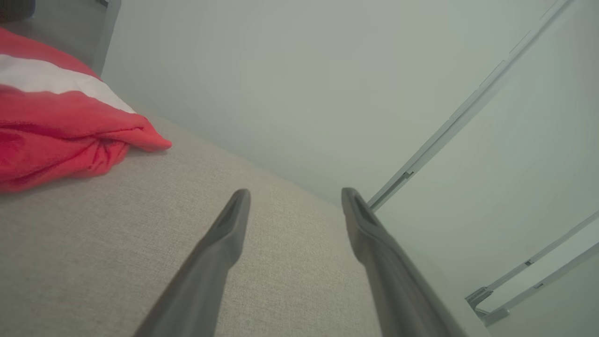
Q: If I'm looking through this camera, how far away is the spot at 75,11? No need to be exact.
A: 1480 mm
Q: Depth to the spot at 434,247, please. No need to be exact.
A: 1025 mm
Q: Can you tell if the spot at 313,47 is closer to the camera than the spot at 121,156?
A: no
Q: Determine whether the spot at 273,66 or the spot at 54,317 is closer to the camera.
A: the spot at 54,317
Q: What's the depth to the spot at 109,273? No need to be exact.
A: 170 mm
